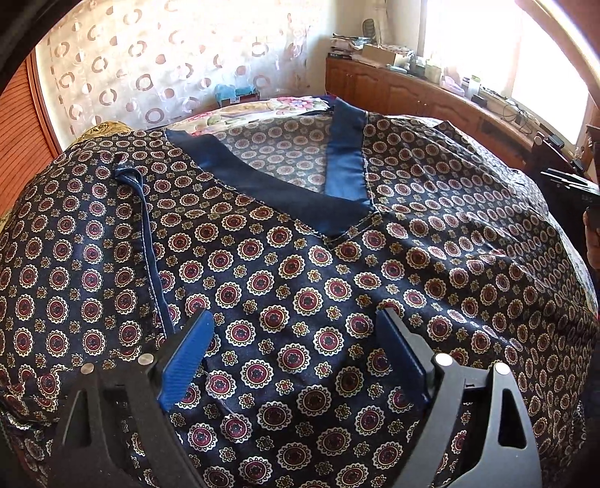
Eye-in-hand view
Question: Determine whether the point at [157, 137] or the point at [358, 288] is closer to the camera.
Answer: The point at [358, 288]

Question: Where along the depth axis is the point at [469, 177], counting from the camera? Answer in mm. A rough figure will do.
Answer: 190 millimeters

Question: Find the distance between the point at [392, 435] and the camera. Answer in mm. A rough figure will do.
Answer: 77 millimeters

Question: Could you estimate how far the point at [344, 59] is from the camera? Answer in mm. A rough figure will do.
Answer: 1408 millimeters

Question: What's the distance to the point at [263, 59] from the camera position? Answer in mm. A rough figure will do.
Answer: 1376 millimeters

